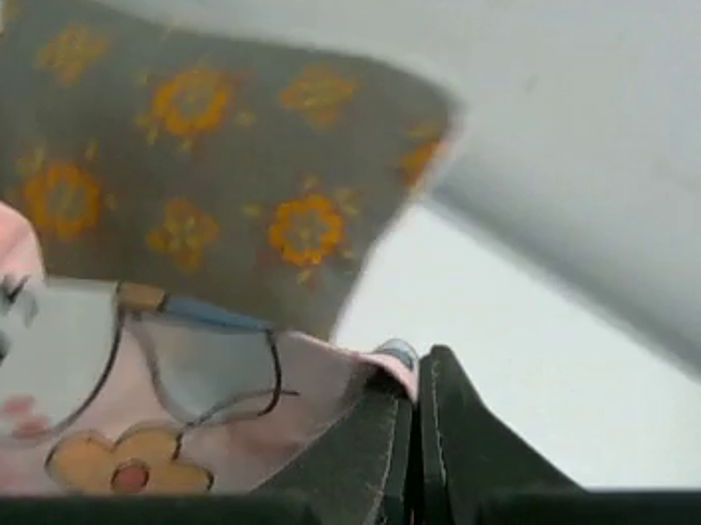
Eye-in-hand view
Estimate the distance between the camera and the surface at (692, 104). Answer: 0.599 metres.
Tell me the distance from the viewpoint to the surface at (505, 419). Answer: 0.629 metres.
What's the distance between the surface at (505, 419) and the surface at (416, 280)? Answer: 0.138 metres.
